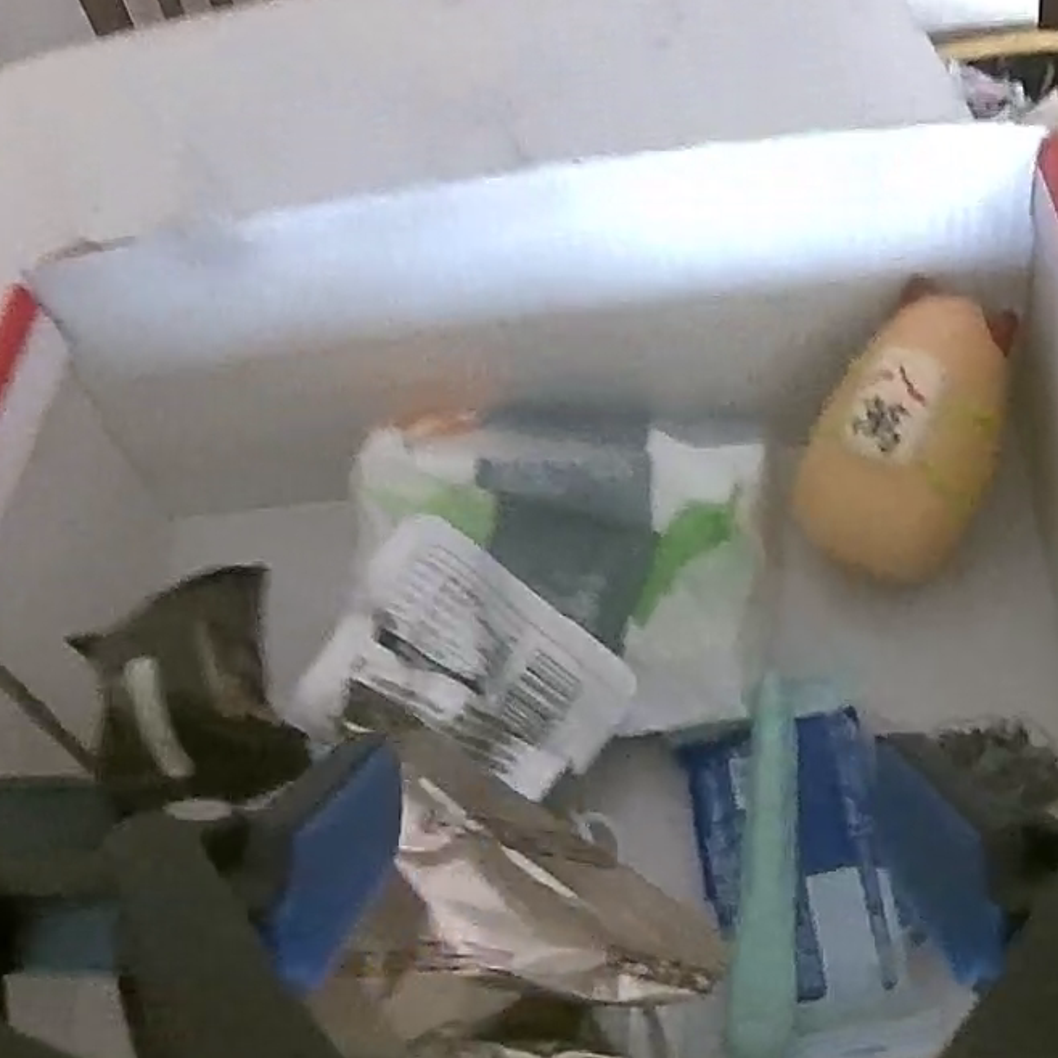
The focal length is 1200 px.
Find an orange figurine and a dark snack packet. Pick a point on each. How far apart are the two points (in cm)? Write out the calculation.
Orange figurine: at (902, 433), depth ≈ 28.8 cm
Dark snack packet: at (195, 690), depth ≈ 24.6 cm
Gap across the image ≈ 17.0 cm
Depth gap = 28.8 - 24.6 = 4.2 cm
Total distance = √(gap across the image² + depth gap²) = √(17.0² + 4.2²) = 17.5 cm
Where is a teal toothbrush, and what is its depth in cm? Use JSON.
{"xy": [766, 875], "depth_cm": 26.2}
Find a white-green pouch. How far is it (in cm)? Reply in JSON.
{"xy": [573, 505], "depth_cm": 29.5}
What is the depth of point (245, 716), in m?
0.244
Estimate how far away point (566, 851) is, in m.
0.230
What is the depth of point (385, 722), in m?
0.254
